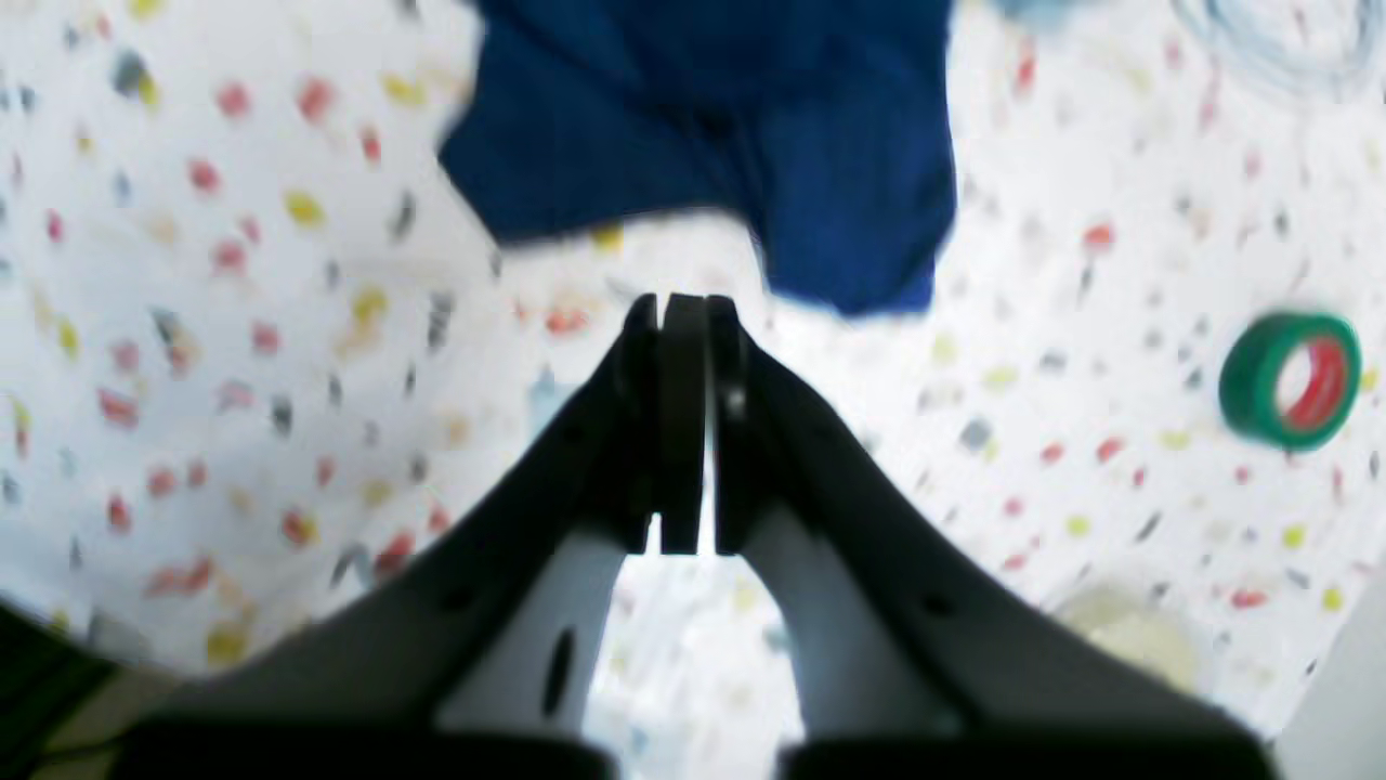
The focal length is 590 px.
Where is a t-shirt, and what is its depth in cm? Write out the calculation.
Pixel: (735, 119)
Endpoints: (441, 157), (951, 157)
Span in the image = 951 - 441 = 510 px
Real span ≈ 16.7 cm
Depth = focal length * real span / span in the image = 590 * 16.7 / 510 = 19.3 cm
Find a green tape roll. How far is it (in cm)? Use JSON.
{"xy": [1290, 379], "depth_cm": 23.3}
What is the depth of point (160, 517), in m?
0.207
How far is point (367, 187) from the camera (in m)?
0.190
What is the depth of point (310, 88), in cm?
18.2
